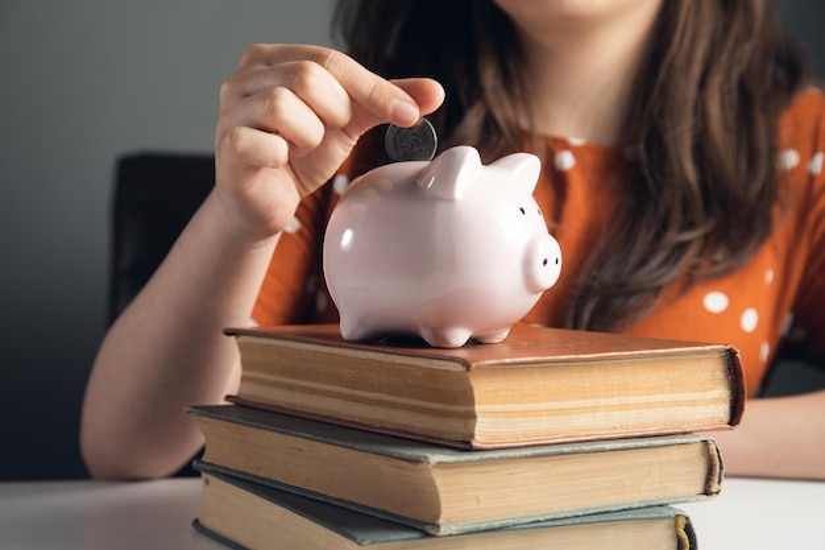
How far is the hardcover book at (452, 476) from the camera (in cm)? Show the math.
Edges: (201, 459), (718, 492)
Real size ≈ 23.6 cm
Size in the image = √((718 − 201)² + (492 − 459)²) = 518 px
Focal length ≈ 1850 px
Distance = focal length × real size ÷ size in the image = 1850 × 23.6 ÷ 518 = 84.3 cm
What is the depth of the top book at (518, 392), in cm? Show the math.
Edges: (237, 389), (743, 382)
Real size ≈ 23.1 cm
Size in the image = √((743 − 237)² + (389 − 382)²) = 506 px
Distance = focal length × real size ÷ size in the image = 1850 × 23.1 ÷ 506 = 84.5 cm
